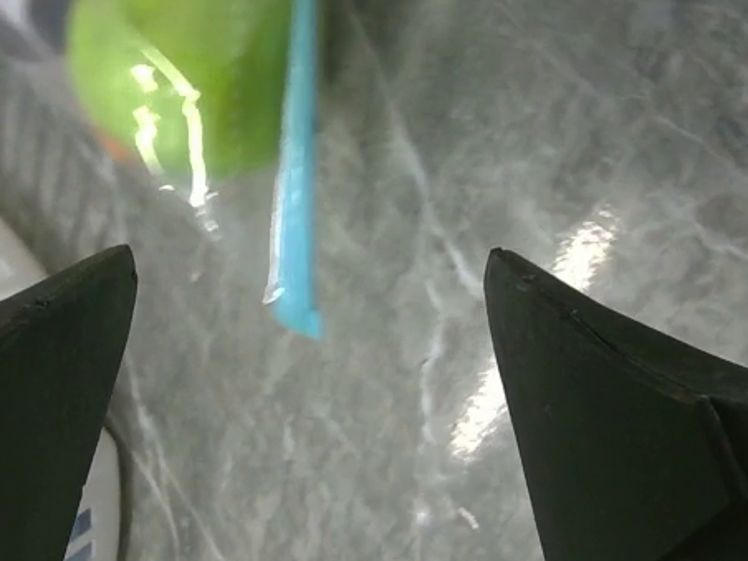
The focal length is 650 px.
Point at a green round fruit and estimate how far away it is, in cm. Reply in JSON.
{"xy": [179, 22], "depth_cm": 16.8}
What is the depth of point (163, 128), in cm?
17.7
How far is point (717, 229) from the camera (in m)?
0.17
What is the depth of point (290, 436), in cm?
28.2
